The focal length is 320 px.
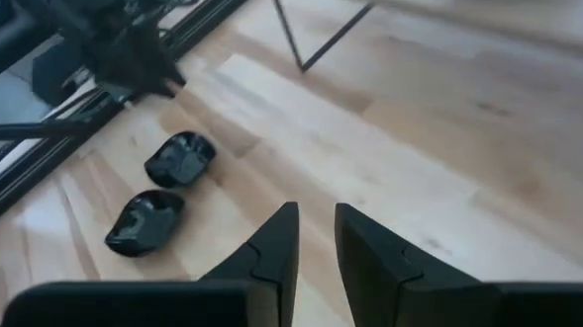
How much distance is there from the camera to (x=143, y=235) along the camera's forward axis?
14.26 inches

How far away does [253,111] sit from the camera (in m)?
0.45

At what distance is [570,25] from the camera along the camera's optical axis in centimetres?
18.9

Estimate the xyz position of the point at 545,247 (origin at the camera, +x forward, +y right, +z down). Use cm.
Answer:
(26.1, 20.4, 6.8)

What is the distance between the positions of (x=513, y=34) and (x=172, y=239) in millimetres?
374

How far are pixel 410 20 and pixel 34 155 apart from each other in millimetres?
638

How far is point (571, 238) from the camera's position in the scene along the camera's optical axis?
0.26m

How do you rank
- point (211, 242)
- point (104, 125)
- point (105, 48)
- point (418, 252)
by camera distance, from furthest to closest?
point (104, 125) > point (211, 242) > point (105, 48) > point (418, 252)

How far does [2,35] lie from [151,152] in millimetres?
695

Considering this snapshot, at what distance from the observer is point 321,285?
0.988 feet

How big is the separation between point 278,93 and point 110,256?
0.997 feet

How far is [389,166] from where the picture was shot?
1.124 ft

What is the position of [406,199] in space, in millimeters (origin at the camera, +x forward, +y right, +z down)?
(319, 112, 35)

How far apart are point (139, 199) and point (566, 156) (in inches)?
17.55

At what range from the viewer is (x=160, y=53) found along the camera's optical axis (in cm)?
34.8

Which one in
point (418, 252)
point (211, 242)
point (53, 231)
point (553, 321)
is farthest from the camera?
point (53, 231)

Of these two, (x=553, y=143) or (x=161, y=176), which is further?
(x=161, y=176)

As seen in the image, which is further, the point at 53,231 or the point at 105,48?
the point at 53,231

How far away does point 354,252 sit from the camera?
0.09 metres

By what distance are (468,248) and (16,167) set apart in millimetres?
671

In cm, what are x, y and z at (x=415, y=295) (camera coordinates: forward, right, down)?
(5.5, 2.1, 2.3)

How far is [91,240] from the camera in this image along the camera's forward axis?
0.42 m

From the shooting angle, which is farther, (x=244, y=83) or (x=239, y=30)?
(x=239, y=30)
